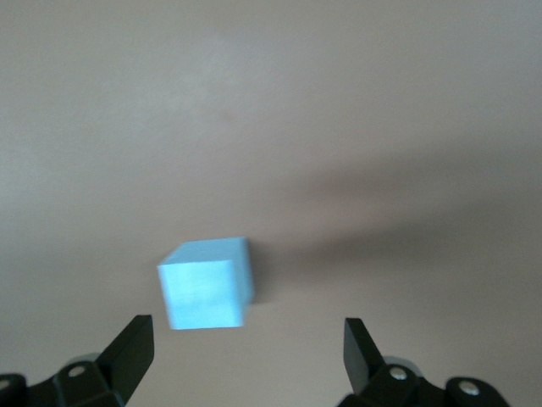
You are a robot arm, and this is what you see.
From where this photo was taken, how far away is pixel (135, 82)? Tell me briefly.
From the lens, pixel (135, 82) is about 29.2 centimeters away.
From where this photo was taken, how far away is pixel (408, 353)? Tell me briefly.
From the lens, pixel (408, 353) is about 32.9 centimeters away.
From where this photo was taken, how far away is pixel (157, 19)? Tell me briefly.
From the lens, pixel (157, 19) is about 27.9 centimeters away.
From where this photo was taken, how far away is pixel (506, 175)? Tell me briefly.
From the lens, pixel (506, 175) is about 28.2 centimeters away.
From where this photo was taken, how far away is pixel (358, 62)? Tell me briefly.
From the lens, pixel (358, 62) is about 27.3 centimeters away.
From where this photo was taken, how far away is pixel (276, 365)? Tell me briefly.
From the lens, pixel (276, 365) is about 34.6 centimeters away.
